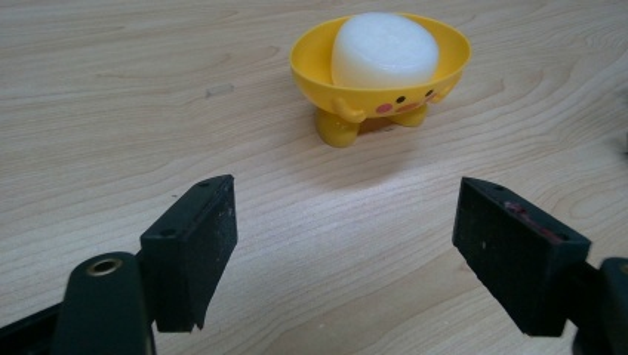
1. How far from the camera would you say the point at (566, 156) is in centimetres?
24.5 cm
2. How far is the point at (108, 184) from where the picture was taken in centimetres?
18.8 cm
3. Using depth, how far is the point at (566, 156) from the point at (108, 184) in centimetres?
32.2 cm
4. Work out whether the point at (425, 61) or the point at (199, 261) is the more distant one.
the point at (425, 61)
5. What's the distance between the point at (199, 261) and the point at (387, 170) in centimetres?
16.6 cm
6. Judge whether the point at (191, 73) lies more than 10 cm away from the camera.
yes
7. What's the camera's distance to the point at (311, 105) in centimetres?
24.3 cm
